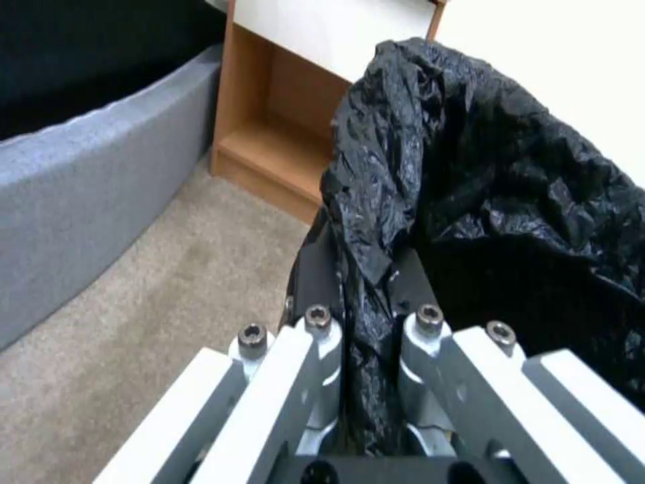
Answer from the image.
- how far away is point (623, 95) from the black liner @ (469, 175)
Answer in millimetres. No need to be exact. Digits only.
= 991
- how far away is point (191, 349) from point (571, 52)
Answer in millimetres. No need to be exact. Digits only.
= 1019
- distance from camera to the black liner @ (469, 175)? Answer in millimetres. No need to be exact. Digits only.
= 169
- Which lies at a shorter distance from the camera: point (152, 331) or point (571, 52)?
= point (152, 331)
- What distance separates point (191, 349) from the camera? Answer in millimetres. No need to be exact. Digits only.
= 497
